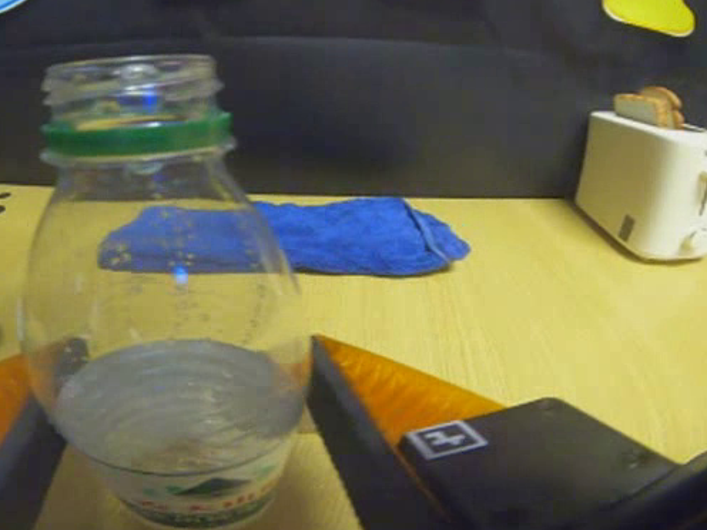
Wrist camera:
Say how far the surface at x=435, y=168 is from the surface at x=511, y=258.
21.5 cm

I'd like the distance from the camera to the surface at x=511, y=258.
43.4 cm

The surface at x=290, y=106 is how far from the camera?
50.0 cm

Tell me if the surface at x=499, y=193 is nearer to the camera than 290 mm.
No

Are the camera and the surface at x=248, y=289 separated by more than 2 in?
Yes

